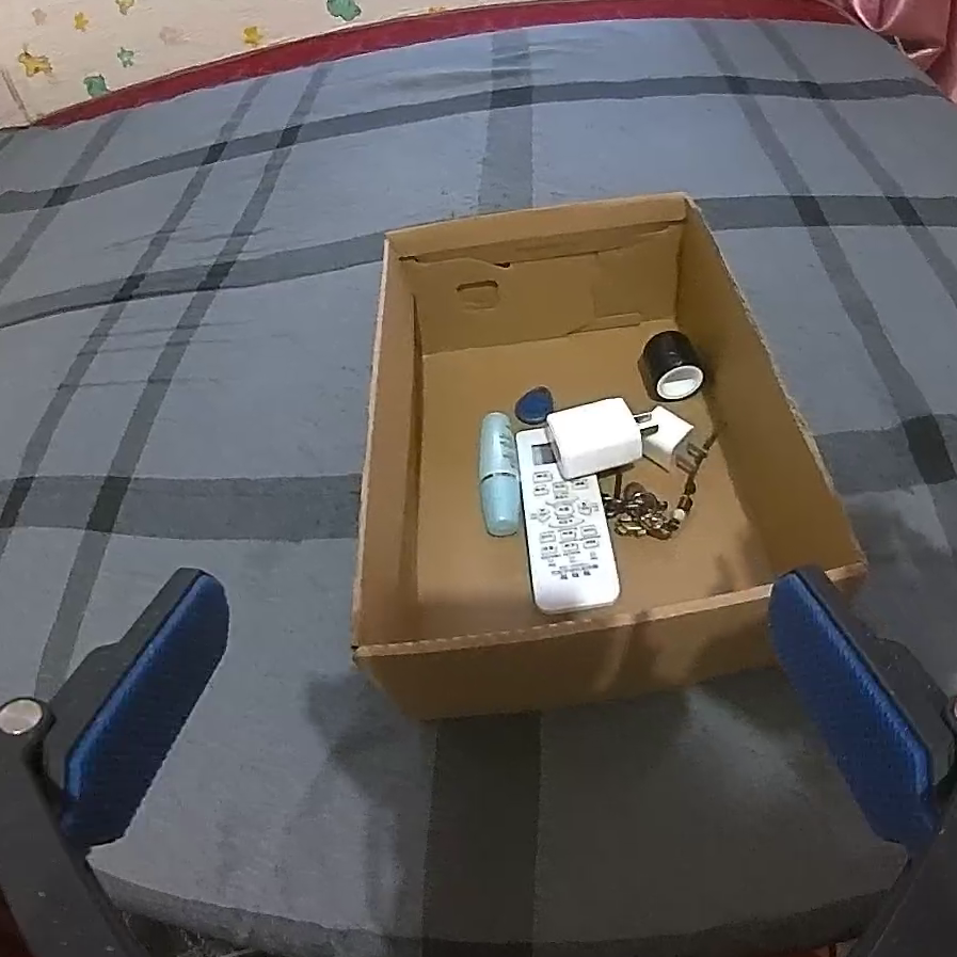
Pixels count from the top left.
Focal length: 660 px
Q1. Left or right: in which direction does the smaller white plug need to move to be horizontally centred, with the camera kept still?
A1. left

Q2. If you use the white remote as a reference, is the open cardboard box near 387,460 on the left or the right in the photo?
A2. left

Q3. if the fingers only open to 3.4 cm, is the white charger too wide for them? Reply YES or NO.
A3. YES

